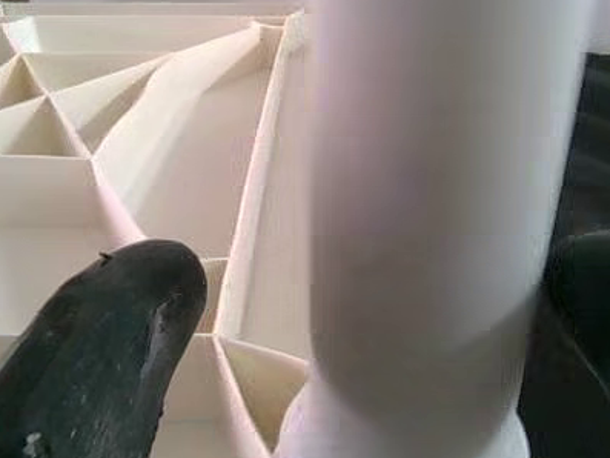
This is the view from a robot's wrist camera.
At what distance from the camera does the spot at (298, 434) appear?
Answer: 0.102 metres
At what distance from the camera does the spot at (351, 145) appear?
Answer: 0.073 metres
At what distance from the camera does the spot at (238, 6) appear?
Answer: 0.533 metres
